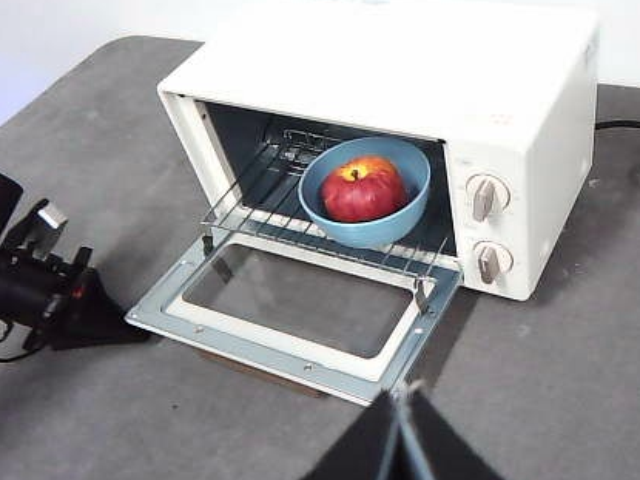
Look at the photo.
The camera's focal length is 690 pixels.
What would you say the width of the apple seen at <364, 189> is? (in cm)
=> Around 7.0 cm across.
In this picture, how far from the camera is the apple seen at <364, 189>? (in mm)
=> 593 mm or so.
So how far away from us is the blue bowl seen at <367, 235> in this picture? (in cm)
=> 60.6 cm from the camera.
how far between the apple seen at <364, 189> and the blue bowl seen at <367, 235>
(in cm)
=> Roughly 4.1 cm in a straight line.
